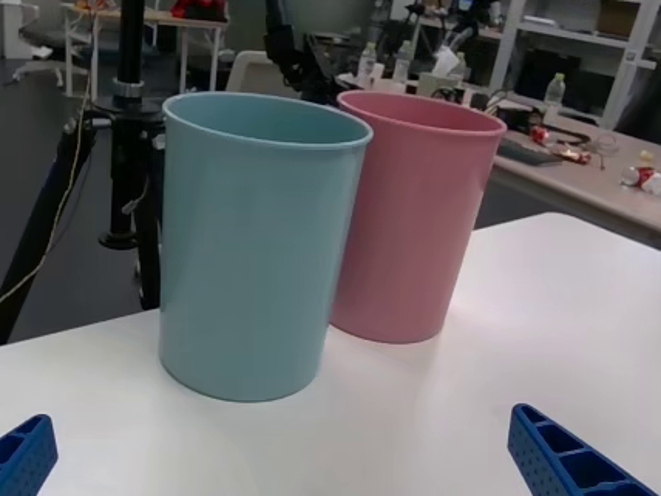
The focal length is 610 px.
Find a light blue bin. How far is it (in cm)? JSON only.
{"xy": [258, 246], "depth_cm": 43.4}
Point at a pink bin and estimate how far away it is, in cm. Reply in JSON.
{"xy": [411, 215], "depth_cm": 54.9}
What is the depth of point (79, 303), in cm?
222.9
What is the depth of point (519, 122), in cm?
224.8
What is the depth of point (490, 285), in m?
0.78
